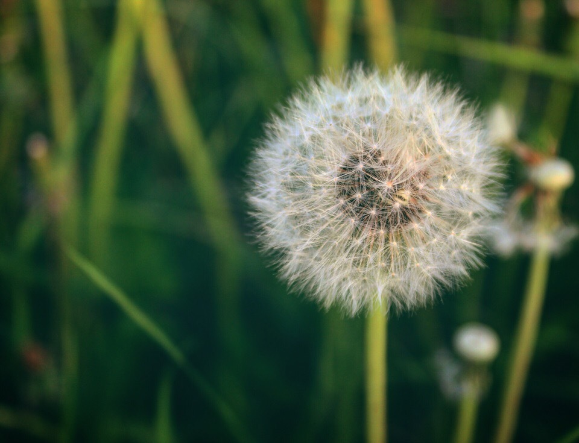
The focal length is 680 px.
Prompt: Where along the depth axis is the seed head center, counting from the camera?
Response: 12.8 cm, roughly.

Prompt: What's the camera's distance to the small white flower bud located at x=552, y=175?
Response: 13.6 cm or so.

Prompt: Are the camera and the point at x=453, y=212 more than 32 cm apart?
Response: No.

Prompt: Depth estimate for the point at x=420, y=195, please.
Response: Depth: 12.8 cm.

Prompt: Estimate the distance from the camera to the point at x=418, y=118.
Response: 13.3 cm.

